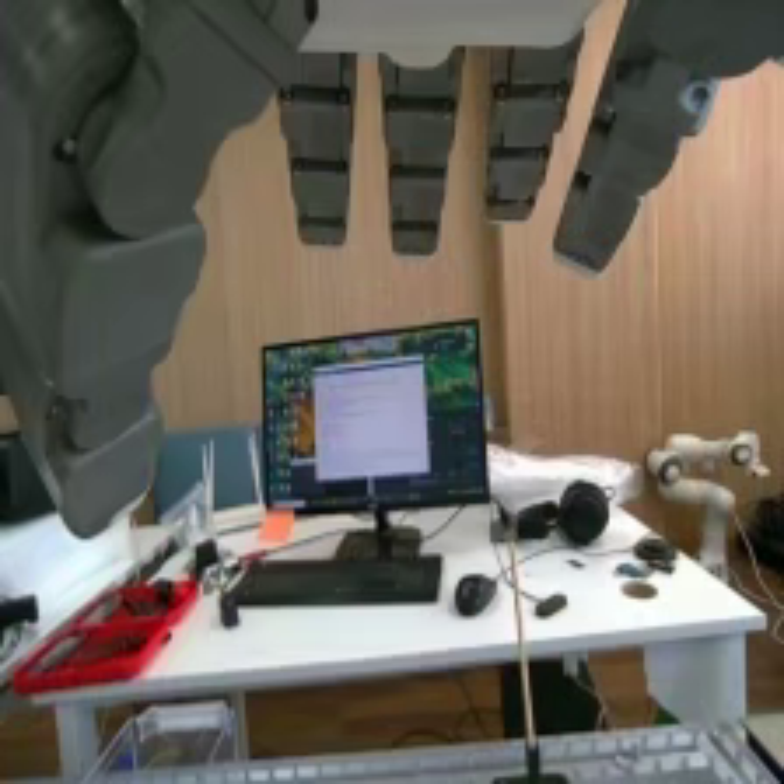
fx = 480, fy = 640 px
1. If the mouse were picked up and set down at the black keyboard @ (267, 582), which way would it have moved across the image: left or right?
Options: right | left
left
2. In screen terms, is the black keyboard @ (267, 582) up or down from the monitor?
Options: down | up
down
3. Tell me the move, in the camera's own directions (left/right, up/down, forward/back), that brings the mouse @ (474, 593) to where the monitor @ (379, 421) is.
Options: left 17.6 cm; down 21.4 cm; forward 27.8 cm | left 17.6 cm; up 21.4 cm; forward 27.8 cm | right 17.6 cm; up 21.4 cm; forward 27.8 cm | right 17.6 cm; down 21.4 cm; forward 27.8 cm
left 17.6 cm; up 21.4 cm; forward 27.8 cm
